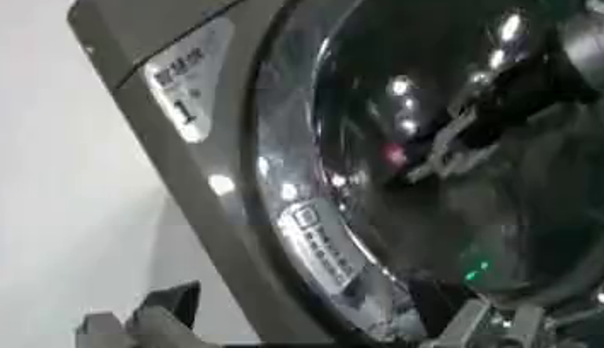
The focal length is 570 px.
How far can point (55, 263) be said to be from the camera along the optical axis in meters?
1.325

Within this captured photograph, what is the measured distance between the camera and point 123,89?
0.670m

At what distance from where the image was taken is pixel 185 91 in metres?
0.664

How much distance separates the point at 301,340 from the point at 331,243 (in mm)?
109

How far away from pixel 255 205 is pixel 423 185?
0.710 feet

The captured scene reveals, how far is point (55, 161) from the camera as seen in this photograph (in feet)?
4.567

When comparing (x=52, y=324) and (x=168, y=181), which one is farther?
(x=52, y=324)

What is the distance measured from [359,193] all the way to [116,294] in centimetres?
84.5

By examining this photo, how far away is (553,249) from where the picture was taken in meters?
0.684

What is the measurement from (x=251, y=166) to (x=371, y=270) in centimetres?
17.6

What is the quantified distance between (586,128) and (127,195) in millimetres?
1038

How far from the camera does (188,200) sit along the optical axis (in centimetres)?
64.6

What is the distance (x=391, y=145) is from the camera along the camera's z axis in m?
0.708

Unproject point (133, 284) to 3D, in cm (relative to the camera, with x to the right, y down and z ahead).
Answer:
(-39.8, 25.9, 132.0)

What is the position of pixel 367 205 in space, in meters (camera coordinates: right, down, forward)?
(0.078, 0.038, 0.686)

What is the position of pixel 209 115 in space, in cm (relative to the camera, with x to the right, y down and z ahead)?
(-11.0, -6.9, 65.8)

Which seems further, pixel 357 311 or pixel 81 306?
pixel 81 306

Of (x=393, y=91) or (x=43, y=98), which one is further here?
(x=43, y=98)

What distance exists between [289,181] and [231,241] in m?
0.093

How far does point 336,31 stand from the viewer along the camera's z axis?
67.1 cm

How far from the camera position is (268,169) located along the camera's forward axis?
64.0cm
